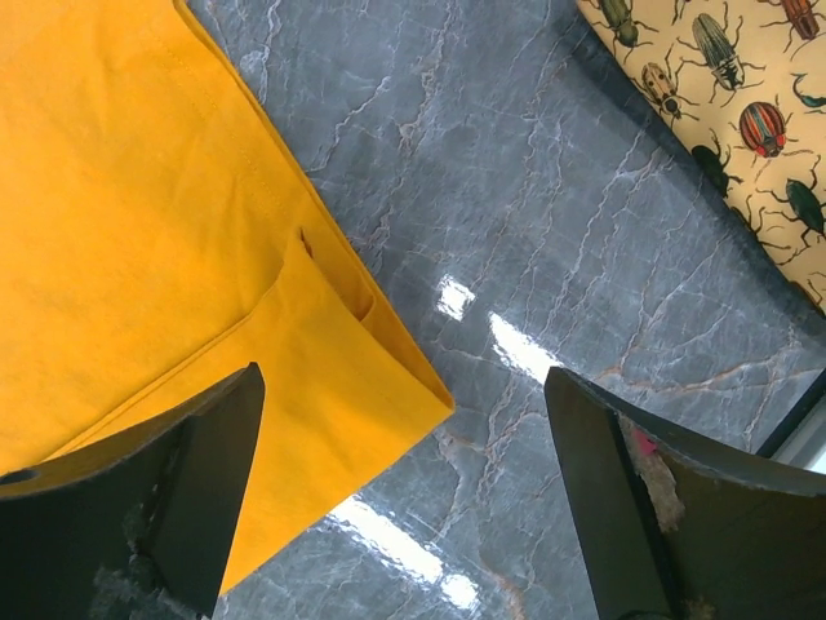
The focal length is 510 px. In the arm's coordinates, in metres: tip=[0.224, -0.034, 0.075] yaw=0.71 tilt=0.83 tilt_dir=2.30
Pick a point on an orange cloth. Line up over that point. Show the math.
Orange cloth: pixel (173, 255)
Going straight down, the gripper lands at: (407, 357)
Error right in the picture ≈ -0.098 m
Error up in the picture ≈ 0.042 m
Picture right, in the arm's axes = (cos(yaw), sin(yaw)) = (cos(0.71), sin(0.71)) = (0.758, 0.652)
Picture up, in the arm's axes = (-sin(yaw), cos(yaw)) = (-0.652, 0.758)
Move = error right * picture right + error up * picture up = -0.098 * (0.758, 0.652) + 0.042 * (-0.652, 0.758) = (-0.102, -0.032) m
New position = tip + move = (0.224, -0.034) + (-0.102, -0.032) = (0.122, -0.066) m
Length of the move = sqrt((-0.102)^2 + (-0.032)^2) = 0.107 m
Lined up already (within 0.02 m)? 0.107 >= 0.02, so no
